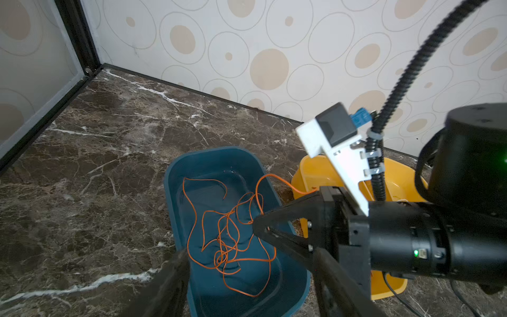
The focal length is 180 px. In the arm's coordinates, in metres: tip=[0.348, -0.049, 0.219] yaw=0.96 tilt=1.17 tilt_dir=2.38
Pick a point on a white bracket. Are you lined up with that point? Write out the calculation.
White bracket: at (349, 161)
Going straight down, the gripper lands at: (202, 292)
Error right in the image ≈ 0.078 m
Error up in the image ≈ 0.066 m
Image right, in the arm's axes = (cos(yaw), sin(yaw)) = (cos(0.96), sin(0.96)) = (0.574, 0.819)
Image up, in the arm's axes = (-sin(yaw), cos(yaw)) = (-0.819, 0.574)
Move = error right × image right + error up × image up = 0.078 × (0.574, 0.819) + 0.066 × (-0.819, 0.574) = (-0.009, 0.102) m
New position = tip + move = (0.348, -0.049) + (-0.009, 0.102) = (0.339, 0.053) m
Length of the move = √((-0.009)² + 0.102²) = 0.102 m
Lined up (within 0.02 m)? 0.102 ≥ 0.02, so no
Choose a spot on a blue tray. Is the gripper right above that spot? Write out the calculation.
Blue tray: at (229, 164)
Going straight down, the gripper lands at: (202, 292)
Error right in the image ≈ 0.021 m
Error up in the image ≈ 0.194 m
Image right, in the arm's axes = (cos(yaw), sin(yaw)) = (cos(0.96), sin(0.96)) = (0.574, 0.819)
Image up, in the arm's axes = (-sin(yaw), cos(yaw)) = (-0.819, 0.574)
Move = error right × image right + error up × image up = 0.021 × (0.574, 0.819) + 0.194 × (-0.819, 0.574) = (-0.147, 0.129) m
New position = tip + move = (0.348, -0.049) + (-0.147, 0.129) = (0.201, 0.080) m
Length of the move = √((-0.147)² + 0.129²) = 0.196 m
Lined up (within 0.02 m)? 0.196 ≥ 0.02, so no
